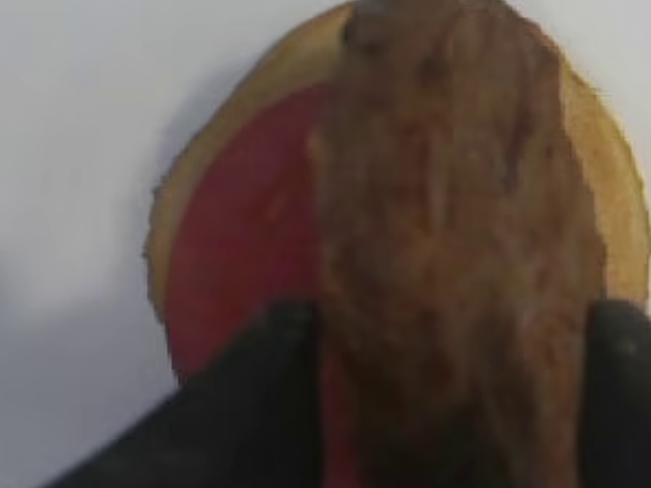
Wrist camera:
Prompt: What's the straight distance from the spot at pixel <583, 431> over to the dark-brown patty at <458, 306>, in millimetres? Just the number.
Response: 22

